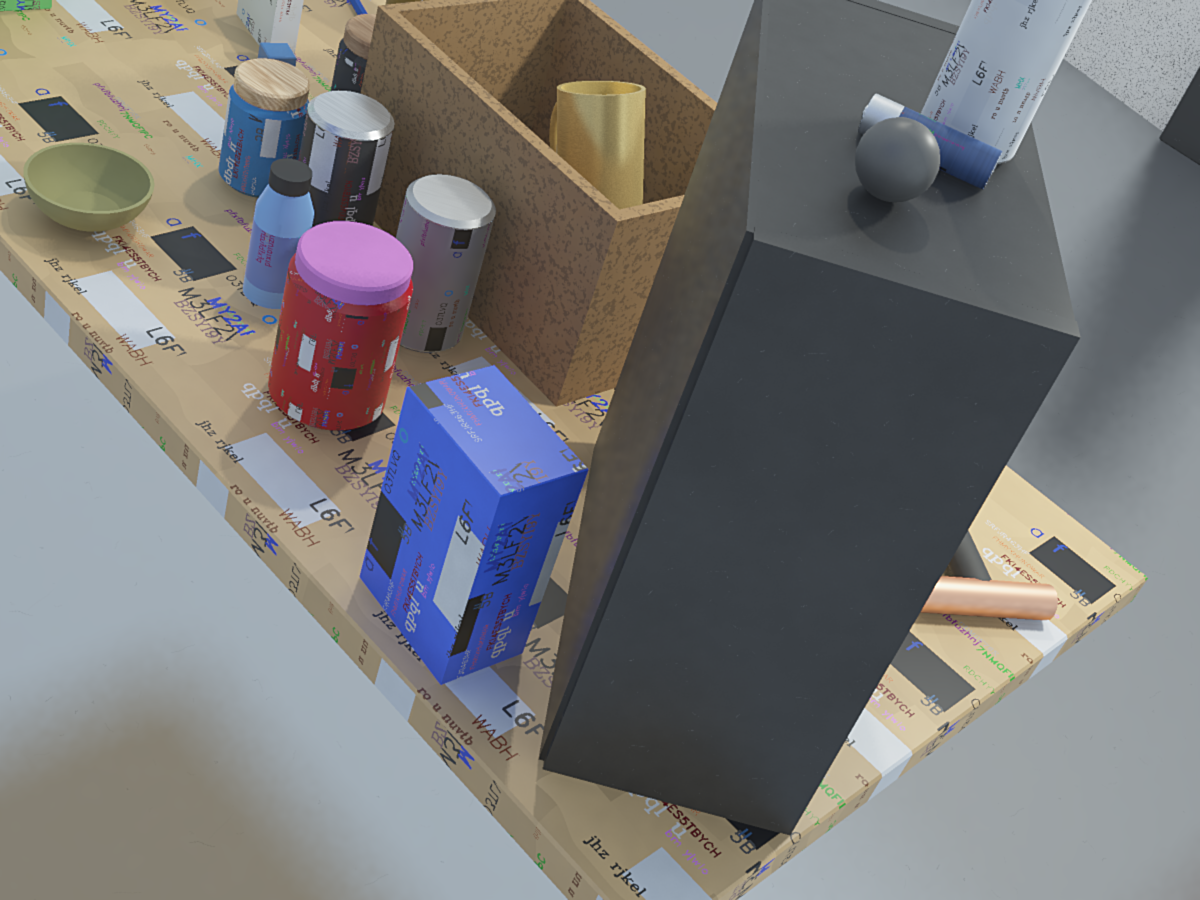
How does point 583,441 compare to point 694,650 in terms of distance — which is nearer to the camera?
point 694,650

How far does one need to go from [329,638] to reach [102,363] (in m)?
0.756

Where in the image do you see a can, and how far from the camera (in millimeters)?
[346, 155], 1197 millimeters

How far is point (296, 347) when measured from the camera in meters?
1.075

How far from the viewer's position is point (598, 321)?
1.168 m

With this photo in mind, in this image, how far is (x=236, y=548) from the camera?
74.43 inches

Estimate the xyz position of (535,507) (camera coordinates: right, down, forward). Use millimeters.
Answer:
(-36, 32, 902)

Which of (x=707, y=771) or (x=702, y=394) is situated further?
(x=707, y=771)

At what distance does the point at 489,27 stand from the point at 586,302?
1.014 ft

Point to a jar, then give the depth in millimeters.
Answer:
[262, 122], 1255 millimeters

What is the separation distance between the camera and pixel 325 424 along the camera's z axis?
3.632 ft

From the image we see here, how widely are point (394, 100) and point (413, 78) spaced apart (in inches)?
1.33

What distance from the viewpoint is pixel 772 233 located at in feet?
2.346

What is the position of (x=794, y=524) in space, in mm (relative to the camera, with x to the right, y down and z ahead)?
(98, 38, 807)

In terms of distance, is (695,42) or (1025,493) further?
(695,42)

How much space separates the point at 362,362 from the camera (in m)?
1.078

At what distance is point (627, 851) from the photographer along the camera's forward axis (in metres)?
0.919

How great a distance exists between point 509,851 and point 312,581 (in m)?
0.750

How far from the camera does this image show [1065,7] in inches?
30.13
